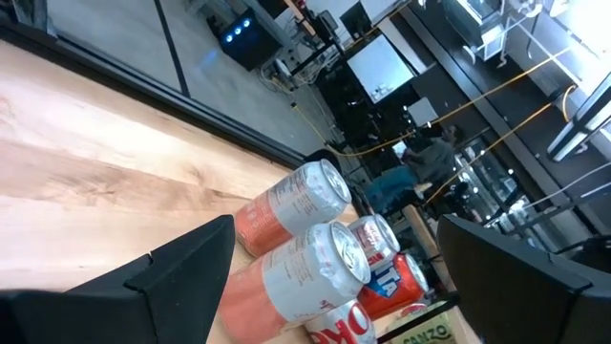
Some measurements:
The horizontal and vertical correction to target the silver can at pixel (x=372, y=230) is 6.7 centimeters right and 13.6 centimeters down.
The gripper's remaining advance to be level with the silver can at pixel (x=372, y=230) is 23.4 centimeters.
